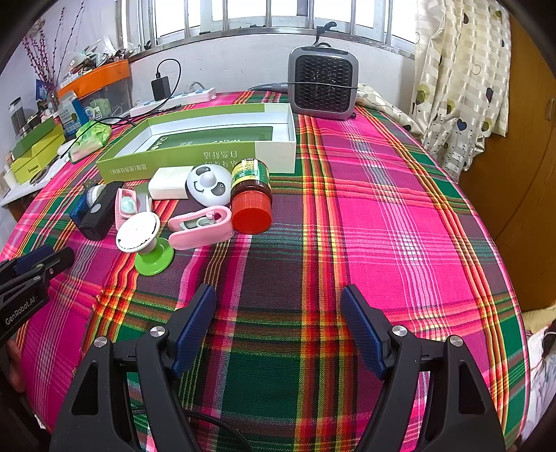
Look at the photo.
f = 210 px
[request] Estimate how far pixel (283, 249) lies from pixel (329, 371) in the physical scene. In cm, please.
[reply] 8.3 centimetres.
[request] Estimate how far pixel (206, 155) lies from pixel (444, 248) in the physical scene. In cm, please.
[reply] 23.1 centimetres.
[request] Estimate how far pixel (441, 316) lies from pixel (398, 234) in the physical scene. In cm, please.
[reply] 7.4 centimetres.
